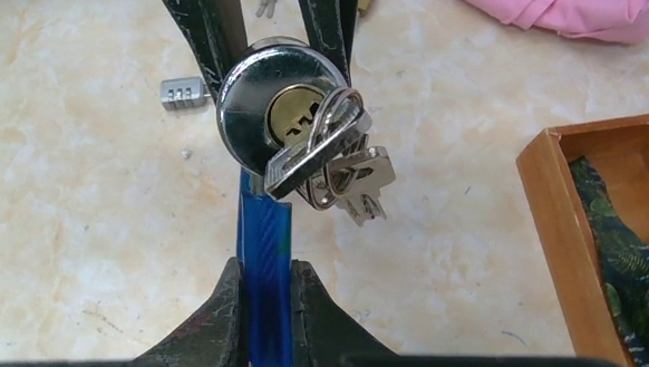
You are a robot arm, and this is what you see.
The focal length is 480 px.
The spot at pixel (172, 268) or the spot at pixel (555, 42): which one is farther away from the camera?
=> spot at pixel (555, 42)
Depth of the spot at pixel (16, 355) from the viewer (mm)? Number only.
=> 302
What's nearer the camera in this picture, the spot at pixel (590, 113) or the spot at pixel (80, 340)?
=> spot at pixel (80, 340)
